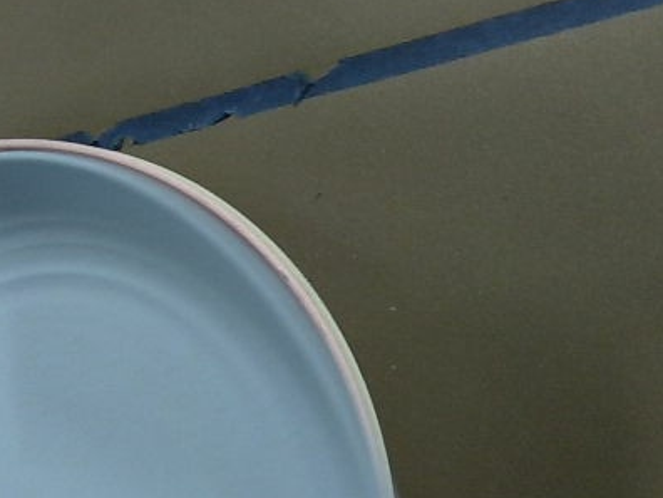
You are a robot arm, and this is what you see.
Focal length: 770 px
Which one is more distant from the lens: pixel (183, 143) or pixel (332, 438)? pixel (183, 143)
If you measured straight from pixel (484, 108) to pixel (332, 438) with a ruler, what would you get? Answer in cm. 11.2 centimeters
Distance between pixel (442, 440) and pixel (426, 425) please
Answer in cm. 0.7 centimeters
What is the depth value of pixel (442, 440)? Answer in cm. 23.6 centimeters
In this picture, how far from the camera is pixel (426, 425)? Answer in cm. 23.7 centimeters
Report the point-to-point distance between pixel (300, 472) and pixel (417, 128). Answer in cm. 11.1 centimeters
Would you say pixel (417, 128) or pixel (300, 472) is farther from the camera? pixel (417, 128)
